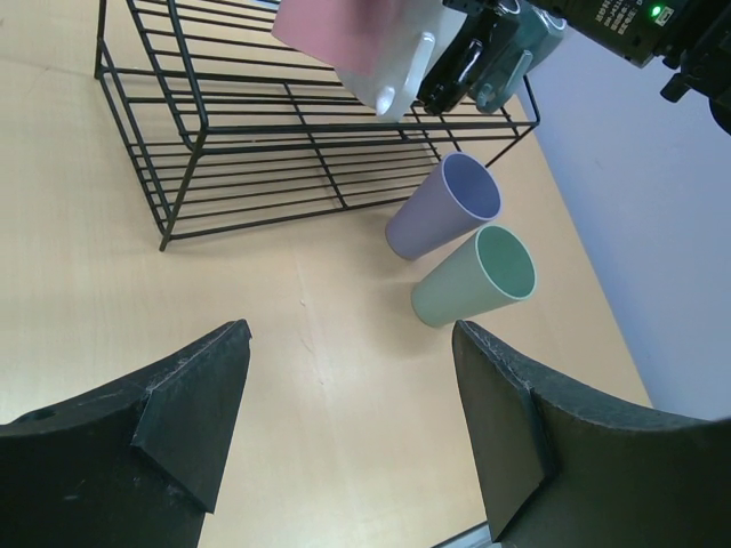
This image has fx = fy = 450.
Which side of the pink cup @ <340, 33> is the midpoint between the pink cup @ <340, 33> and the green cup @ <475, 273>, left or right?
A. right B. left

A

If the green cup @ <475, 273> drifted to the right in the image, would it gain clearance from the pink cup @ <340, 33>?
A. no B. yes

B

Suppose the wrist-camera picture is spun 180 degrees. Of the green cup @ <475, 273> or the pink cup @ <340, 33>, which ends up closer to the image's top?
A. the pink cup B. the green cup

B

